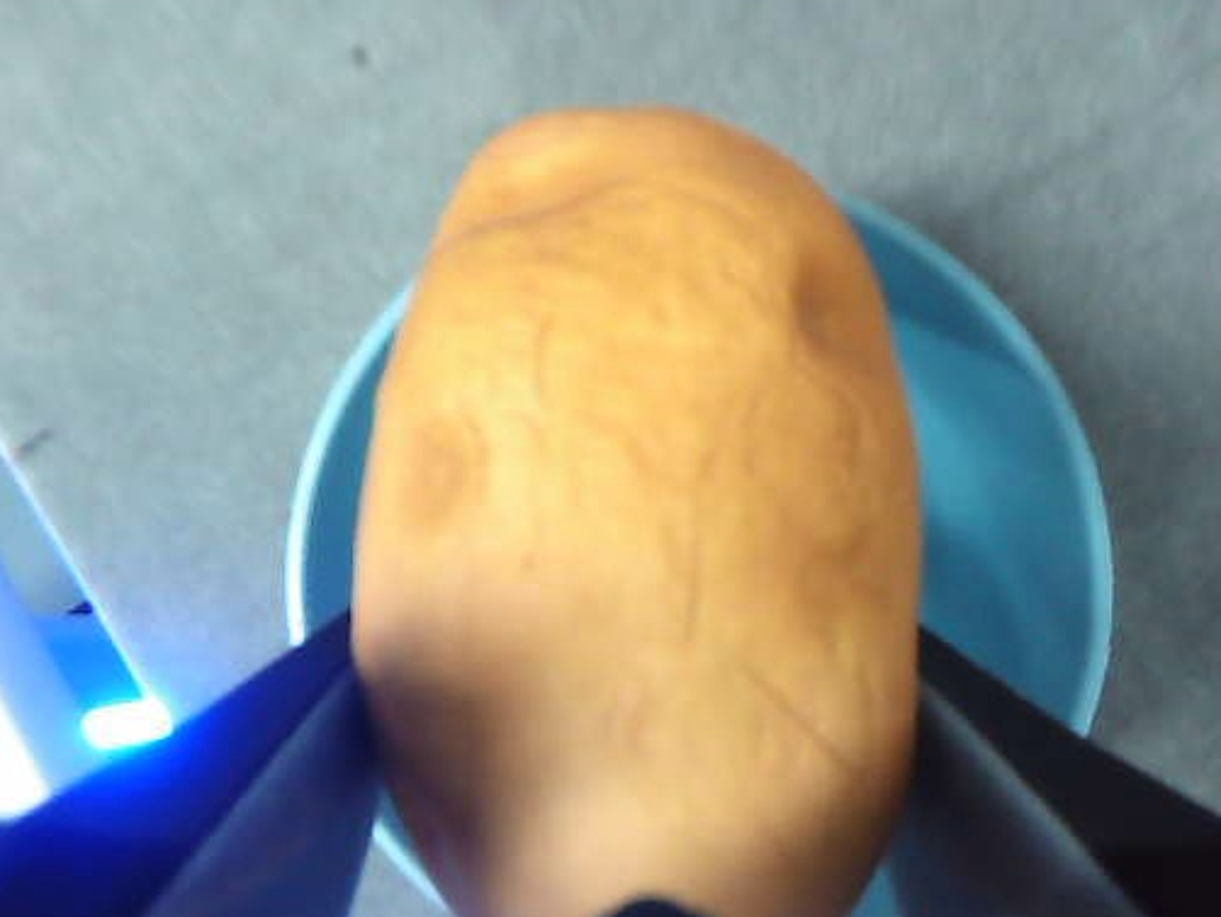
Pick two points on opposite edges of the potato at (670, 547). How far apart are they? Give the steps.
Actual size ≈ 5.1 cm
Opposite edges: (356, 547), (920, 547)
Size in the image = 920 - 356 = 564 px
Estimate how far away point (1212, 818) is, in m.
0.082
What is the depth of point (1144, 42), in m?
0.217
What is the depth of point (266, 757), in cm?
8.9
